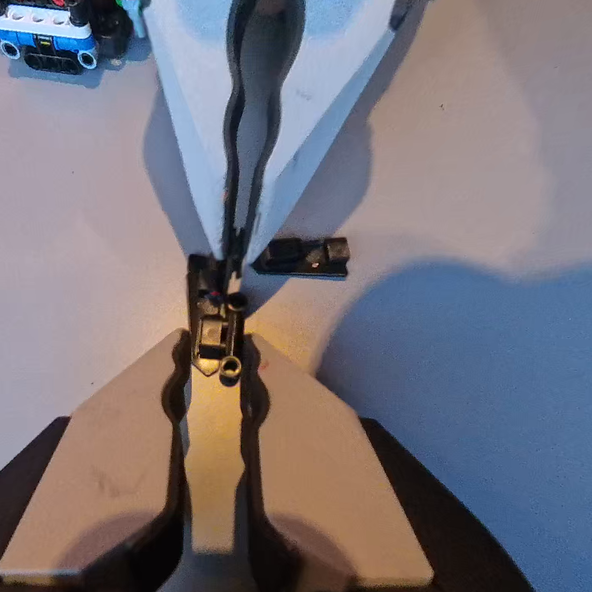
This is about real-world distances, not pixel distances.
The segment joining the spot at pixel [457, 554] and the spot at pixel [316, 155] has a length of 103 millimeters.
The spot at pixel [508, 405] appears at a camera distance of 165 millimeters.
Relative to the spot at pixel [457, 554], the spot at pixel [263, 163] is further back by 60 millimeters.
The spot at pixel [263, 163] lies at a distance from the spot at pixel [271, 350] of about 52 millimeters.
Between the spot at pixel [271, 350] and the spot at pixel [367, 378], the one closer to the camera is the spot at pixel [271, 350].
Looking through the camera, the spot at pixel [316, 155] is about 128 millimeters away.
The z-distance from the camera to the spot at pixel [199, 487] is 130 millimeters.
